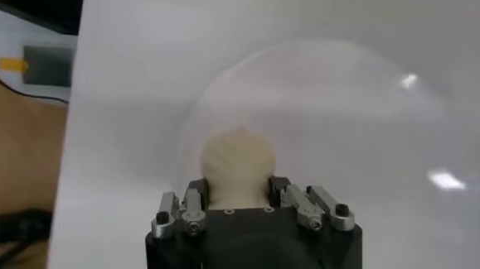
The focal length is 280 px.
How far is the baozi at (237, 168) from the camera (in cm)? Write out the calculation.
Actual size: about 6.1 cm
Endpoints: (201, 168), (275, 168)
Size in the image = 275 - 201 = 74 px
Depth = focal length * actual size / size in the image = 280 * 6.1 / 74 = 23.1 cm
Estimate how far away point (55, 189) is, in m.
0.997
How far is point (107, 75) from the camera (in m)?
0.333
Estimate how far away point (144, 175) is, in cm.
32.0
